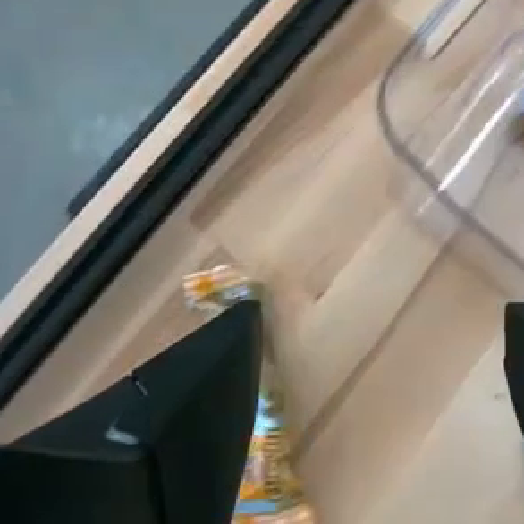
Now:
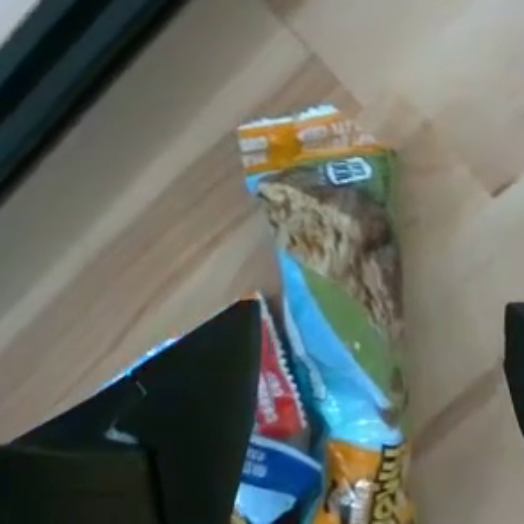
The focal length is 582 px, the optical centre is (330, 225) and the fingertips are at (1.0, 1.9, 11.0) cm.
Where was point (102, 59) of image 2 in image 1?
[117, 257]
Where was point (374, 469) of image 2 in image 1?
[265, 443]
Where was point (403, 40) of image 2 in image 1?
[260, 233]
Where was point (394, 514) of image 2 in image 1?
[281, 476]
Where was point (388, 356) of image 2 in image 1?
[267, 380]
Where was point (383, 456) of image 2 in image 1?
[267, 435]
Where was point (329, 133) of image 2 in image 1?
[226, 276]
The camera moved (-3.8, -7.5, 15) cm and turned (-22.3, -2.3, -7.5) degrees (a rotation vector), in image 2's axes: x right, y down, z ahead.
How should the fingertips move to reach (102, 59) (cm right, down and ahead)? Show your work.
Match in image 1: (117, 257)
Lens distortion: small
With the camera's turn undone = (117, 257) rotated by (22.3, 2.3, 7.5) degrees = (143, -4)
Parallax in y = -4 − 59 = -63 px
Pixels from centre = -4 − 225 = -229 px
Depth = (focal length × move down − pixels from centre × move ahead) / parallax = (582 × (-7.5) − (-229) × 15) / (-63) = (-4365 − (-3435)) / (-63) = -930 / (-63) = 14.8 cm
Right of the camera = (x − centre x) × depth / focal length = (102 − 330) × 14.8 / 582 = -5.8 cm
Down from the camera = (y − centre y) × depth / focal length = (59 − 225) × 14.8 / 582 = -4.2 cm
Offset = (right, down, depth) − fingertips = (-5.8, -4.2, 14.8) − (1.0, 1.9, 11.0) = (-6.8, -6.1, 3.8) cm
Would closing now pinch that exact spot? no
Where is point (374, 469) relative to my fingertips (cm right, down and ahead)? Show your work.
Match in image 1: (265, 443)
Lens distortion: small
With the camera's turn undone = (265, 443) rotated by (22.3, 2.3, 7.5) degrees = (280, 199)
Parallax in y = 199 − 469 = -270 px
Pixels from centre = 199 − 225 = -26 px
Depth = (focal length × move down − pixels from centre × move ahead) / parallax = (582 × (-7.5) − (-26) × 15) / (-270) = (-4365 − (-390)) / (-270) = -3975 / (-270) = 14.7 cm
Right of the camera = (x − centre x) × depth / focal length = (374 − 330) × 14.7 / 582 = 1.1 cm
Down from the camera = (y − centre y) × depth / focal length = (469 − 225) × 14.7 / 582 = 6.2 cm
Offset = (right, down, depth) − fingertips = (1.1, 6.2, 14.7) − (1.0, 1.9, 11.0) = (0.1, 4.3, 3.7) cm
Would closing now pinch that exact spot? no
